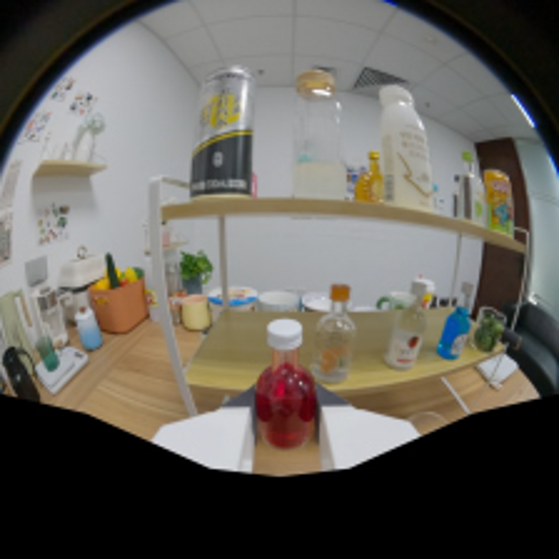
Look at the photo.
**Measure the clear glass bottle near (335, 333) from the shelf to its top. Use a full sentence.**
In this pose, the height of the clear glass bottle near (335, 333) is 9.5 cm.

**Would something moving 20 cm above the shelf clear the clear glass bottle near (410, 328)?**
Yes

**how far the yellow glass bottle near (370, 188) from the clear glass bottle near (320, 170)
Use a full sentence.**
distance from the yellow glass bottle near (370, 188) to the clear glass bottle near (320, 170) is roughly 14.3 cm

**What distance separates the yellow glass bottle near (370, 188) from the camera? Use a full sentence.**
Measured from the camera, the yellow glass bottle near (370, 188) is 25.9 cm away.

